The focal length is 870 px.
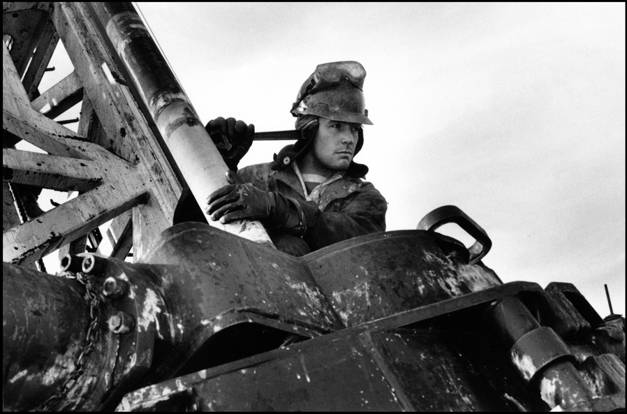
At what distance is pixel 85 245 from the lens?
23.1 ft

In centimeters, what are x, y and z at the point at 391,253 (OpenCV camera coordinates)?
(30, 18, 336)

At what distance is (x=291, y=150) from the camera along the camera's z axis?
5215 mm

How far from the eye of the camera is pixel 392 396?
266 centimetres

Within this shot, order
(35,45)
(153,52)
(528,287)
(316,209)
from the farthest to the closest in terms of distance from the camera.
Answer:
(35,45)
(153,52)
(316,209)
(528,287)

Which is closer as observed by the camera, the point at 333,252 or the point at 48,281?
the point at 48,281

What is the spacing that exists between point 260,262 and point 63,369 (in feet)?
2.70

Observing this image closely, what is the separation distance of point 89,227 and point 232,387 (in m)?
3.90

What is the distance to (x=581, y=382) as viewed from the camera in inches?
110

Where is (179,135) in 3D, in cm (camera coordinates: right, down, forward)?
(-86, -46, 557)

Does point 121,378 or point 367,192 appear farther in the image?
point 367,192

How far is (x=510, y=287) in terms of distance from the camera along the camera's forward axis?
10.1 feet

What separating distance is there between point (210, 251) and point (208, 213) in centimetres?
96

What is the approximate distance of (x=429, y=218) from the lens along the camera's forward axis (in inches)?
141

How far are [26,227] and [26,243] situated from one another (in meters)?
0.12

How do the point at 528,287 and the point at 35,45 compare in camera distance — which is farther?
the point at 35,45

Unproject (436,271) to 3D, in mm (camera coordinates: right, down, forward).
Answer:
(481, 253, 3404)

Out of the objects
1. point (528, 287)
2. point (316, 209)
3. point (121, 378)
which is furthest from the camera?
point (316, 209)

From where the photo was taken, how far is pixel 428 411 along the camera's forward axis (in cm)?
268

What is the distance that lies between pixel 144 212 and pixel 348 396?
4401 millimetres

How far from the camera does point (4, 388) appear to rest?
2.45 metres

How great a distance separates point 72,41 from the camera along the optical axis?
746 cm

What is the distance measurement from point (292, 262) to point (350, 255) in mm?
228
